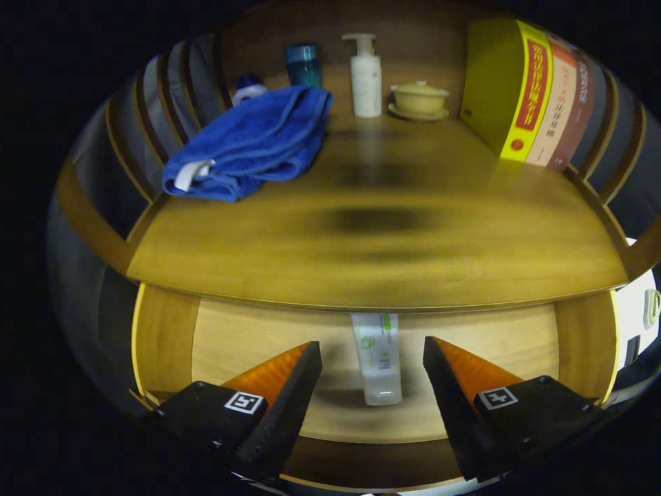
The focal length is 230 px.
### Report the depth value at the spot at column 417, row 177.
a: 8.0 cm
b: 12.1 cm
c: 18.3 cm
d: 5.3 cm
c

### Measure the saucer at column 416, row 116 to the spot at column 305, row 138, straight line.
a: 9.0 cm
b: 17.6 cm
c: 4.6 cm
b

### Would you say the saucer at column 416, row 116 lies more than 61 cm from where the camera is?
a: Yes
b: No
b

